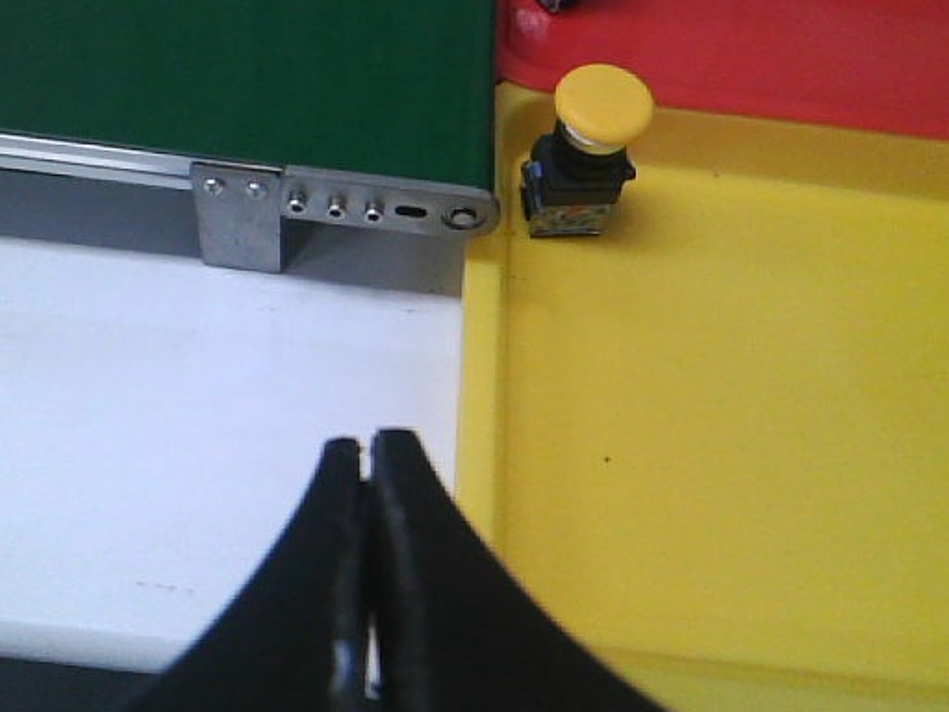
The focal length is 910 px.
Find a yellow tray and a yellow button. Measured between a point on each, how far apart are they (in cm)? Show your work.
Yellow tray: pixel (710, 462), depth ~ 35.0 cm
Yellow button: pixel (603, 102), depth ~ 34.4 cm
Gap across the image ~ 14.3 cm
Depth gap = 35.0 - 34.4 = 0.6 cm
Total distance = sqrt(gap across the image**2 + depth gap**2) = sqrt(14.3**2 + 0.6**2) = 14.3 cm
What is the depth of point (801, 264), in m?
0.403
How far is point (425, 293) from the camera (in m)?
0.384
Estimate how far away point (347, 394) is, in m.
0.358
